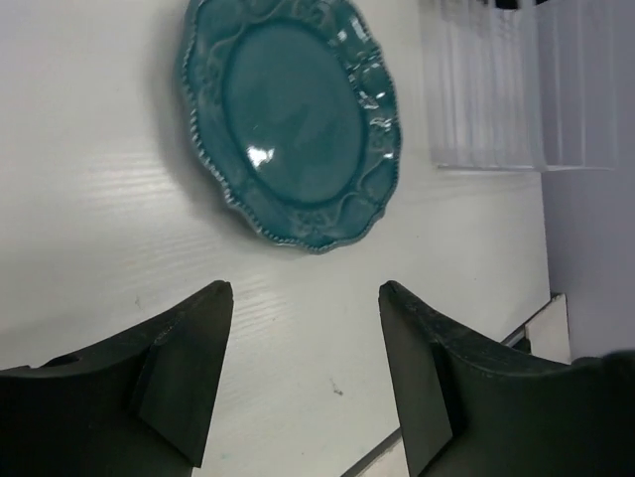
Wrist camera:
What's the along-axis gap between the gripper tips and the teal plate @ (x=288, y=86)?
185 millimetres
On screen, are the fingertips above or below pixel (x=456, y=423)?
above
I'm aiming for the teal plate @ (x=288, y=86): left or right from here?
left
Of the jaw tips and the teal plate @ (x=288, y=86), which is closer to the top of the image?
the teal plate @ (x=288, y=86)
